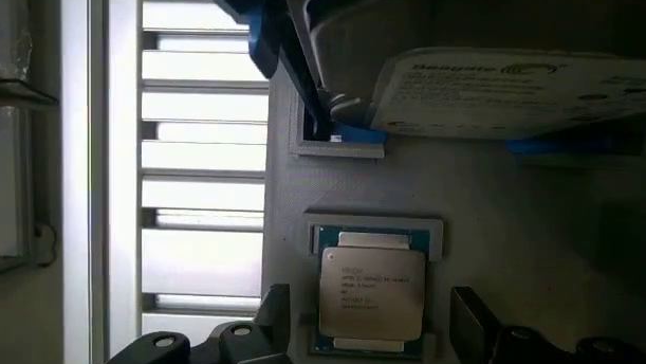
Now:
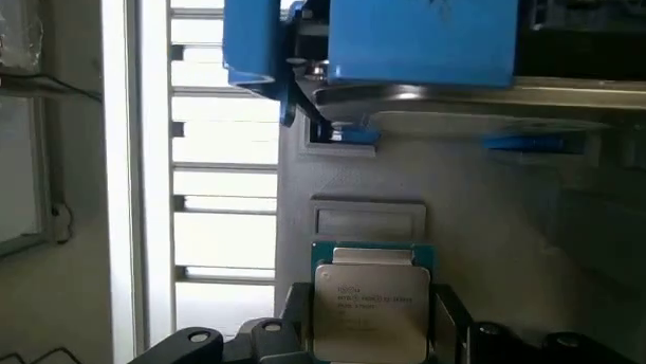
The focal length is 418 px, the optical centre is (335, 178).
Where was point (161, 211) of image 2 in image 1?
[126, 226]
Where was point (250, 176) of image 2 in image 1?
[232, 185]
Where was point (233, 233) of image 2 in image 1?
[211, 253]
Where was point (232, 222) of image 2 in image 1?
[210, 240]
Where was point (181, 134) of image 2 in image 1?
[153, 137]
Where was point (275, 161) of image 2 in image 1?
[262, 166]
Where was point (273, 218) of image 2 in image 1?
[258, 235]
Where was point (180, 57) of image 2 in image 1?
[153, 46]
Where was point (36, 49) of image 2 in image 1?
[24, 63]
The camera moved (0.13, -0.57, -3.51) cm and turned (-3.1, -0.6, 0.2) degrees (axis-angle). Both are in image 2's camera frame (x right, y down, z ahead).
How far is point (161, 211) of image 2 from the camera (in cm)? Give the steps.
Match in image 1: (126, 226)
Lens distortion: small
Corrected for the turn = (126, 226) rotated by (3.1, 0.6, -0.2) degrees = (133, 204)
Parallax in x = 133 - 161 = -28 px
Pixels from centre = 133 - 335 = -202 px
Depth = (focal length * move right - pixels from centre * move ahead) / parallax = (418 * 0.13 - (-202) * (-3.51)) / (-28) = (54.34 - 709.02) / (-28) = -654.68 / (-28) = 23.4 cm
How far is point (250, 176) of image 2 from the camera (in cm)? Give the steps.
Match in image 1: (232, 185)
Lens distortion: small
Corrected for the turn = (232, 185) rotated by (3.1, 0.6, -0.2) degrees = (237, 163)
Parallax in x = 237 - 250 = -13 px
Pixels from centre = 237 - 335 = -98 px
Depth = (focal length * move right - pixels from centre * move ahead) / parallax = (418 * 0.13 - (-98) * (-3.51)) / (-13) = (54.34 - 343.98) / (-13) = -289.64 / (-13) = 22.3 cm
